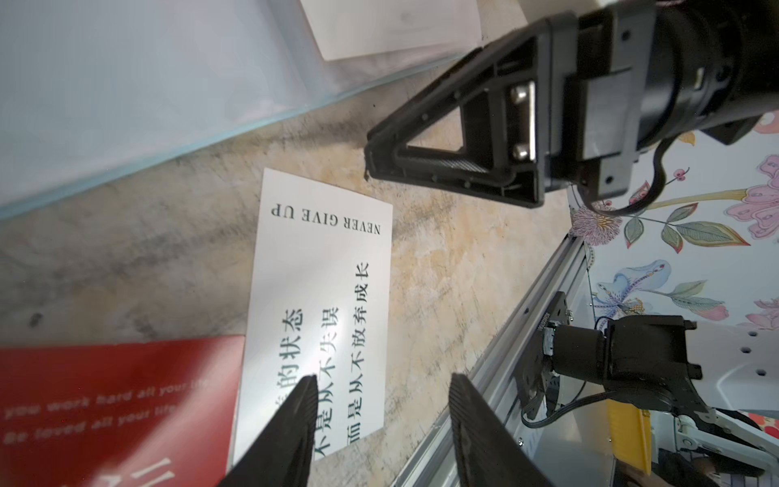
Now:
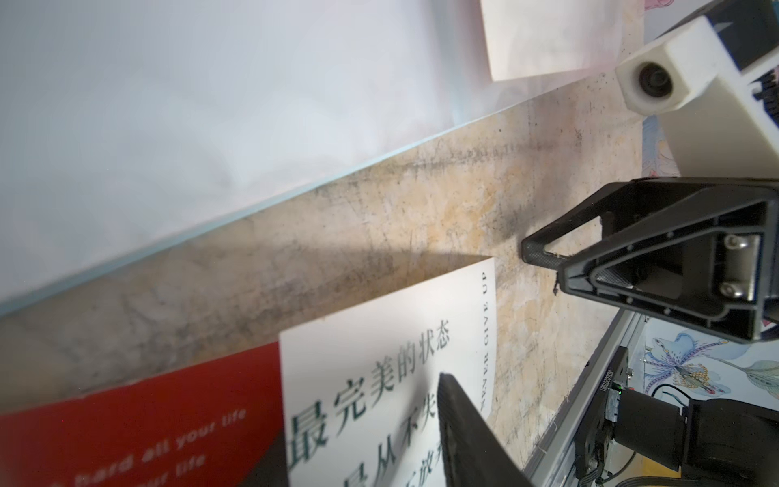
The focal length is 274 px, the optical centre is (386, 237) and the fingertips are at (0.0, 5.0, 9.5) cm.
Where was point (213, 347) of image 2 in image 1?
[91, 286]
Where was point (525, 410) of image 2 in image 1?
[446, 346]
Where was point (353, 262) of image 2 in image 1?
[226, 219]
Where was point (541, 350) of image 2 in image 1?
[456, 293]
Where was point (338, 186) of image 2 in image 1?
[200, 157]
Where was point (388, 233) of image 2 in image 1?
[260, 194]
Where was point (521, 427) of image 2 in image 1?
[443, 361]
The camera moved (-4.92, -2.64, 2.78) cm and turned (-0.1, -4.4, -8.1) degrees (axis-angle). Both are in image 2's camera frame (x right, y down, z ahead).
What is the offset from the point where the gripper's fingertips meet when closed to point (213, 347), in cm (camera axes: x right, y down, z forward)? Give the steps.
Match in image 1: (91, 286)
Lens distortion: small
With the camera's turn undone = (91, 286) rotated by (0.1, 4.4, 8.1) degrees = (130, 244)
Shift in y = 244 - 347 = -103 px
Pixels from centre = 244 - 237 = 7 px
Depth = (focal length * move down - pixels from centre * move ahead) / shift = (274 * (-2.64) - 7 * 2.78) / (-103) = (-723.36 - 19.46) / (-103) = -742.82 / (-103) = 7.2 cm
Right of the camera: about -4.5 cm
Down from the camera: about 2.7 cm
From the fingertips = (right, down, depth) - fingertips = (-4.5, 2.7, 7.2) - (0.0, 5.0, 9.5) = (-4.5, -2.3, -2.3) cm
If I closed now, would that point be between the fingertips? no
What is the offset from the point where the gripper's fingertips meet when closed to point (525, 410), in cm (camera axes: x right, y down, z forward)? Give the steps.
Match in image 1: (446, 346)
Lens distortion: small
With the camera's turn undone = (446, 346) rotated by (0.1, 4.4, 8.1) degrees = (452, 356)
Shift in x = 452 - 525 = -73 px
Pixels from centre = 452 - 386 = 66 px
Depth = (focal length * move right - pixels from centre * move ahead) / shift = (274 * (-4.92) - 66 * 2.78) / (-73) = (-1348.08 - 183.48) / (-73) = -1531.56 / (-73) = 21.0 cm
Right of the camera: about 10.8 cm
Down from the camera: about 12.4 cm
From the fingertips = (right, down, depth) - fingertips = (10.8, 12.4, 21.0) - (0.0, 5.0, 9.5) = (10.8, 7.4, 11.5) cm
If I closed now, would that point be between the fingertips? no
